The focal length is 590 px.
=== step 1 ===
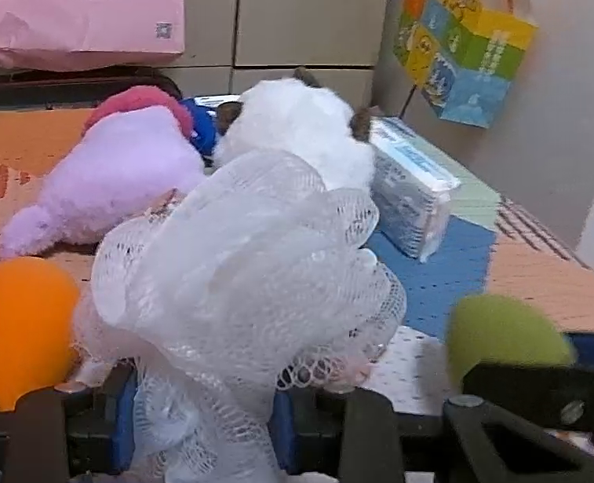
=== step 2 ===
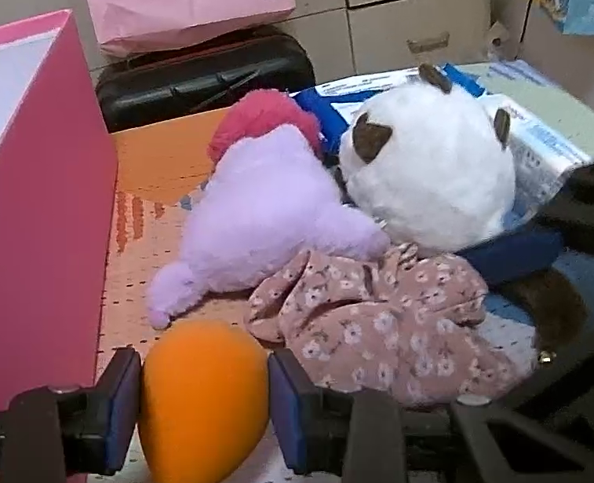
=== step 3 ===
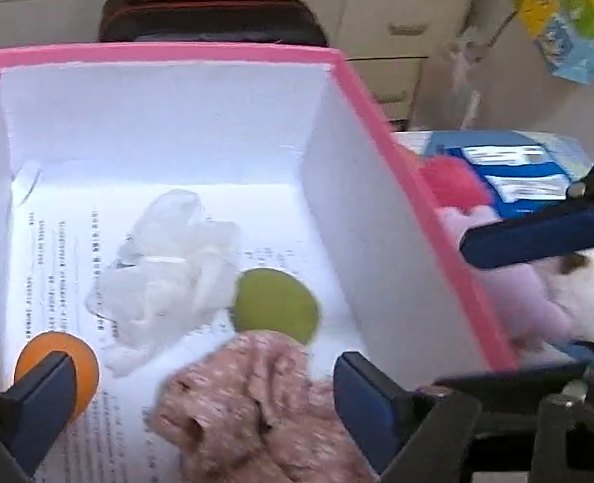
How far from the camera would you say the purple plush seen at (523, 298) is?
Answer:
339 millimeters
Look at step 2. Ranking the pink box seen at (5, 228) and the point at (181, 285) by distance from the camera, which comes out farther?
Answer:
the point at (181, 285)
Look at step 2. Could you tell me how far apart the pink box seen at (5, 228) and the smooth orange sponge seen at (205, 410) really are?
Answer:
84 millimeters
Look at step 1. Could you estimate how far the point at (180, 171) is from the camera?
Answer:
247 millimeters
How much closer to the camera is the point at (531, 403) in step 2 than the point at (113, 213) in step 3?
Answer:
225 millimeters
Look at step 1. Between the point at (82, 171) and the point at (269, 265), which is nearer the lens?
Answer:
the point at (269, 265)
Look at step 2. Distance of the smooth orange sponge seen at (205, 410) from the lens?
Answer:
139 millimeters
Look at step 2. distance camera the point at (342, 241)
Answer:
239 millimeters
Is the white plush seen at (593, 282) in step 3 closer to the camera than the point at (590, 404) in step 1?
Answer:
no
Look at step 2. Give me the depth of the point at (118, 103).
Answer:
840 millimeters
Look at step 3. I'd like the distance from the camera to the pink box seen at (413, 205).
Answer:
279 millimeters
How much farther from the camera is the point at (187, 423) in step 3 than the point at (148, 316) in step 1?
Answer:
136 millimeters
